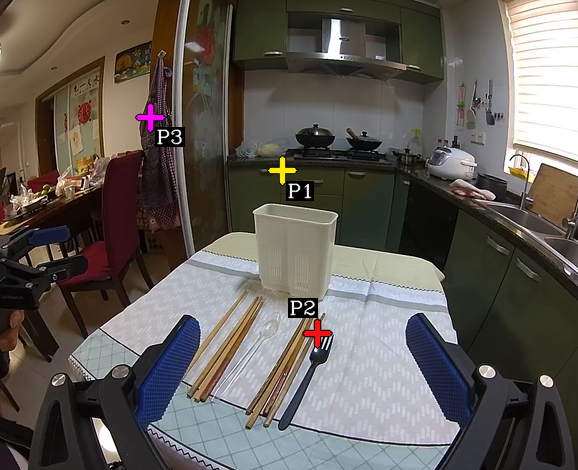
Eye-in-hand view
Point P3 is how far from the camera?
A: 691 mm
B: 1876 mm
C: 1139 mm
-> C
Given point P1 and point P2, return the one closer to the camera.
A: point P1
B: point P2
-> B
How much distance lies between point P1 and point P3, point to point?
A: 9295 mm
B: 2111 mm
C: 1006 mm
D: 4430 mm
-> C
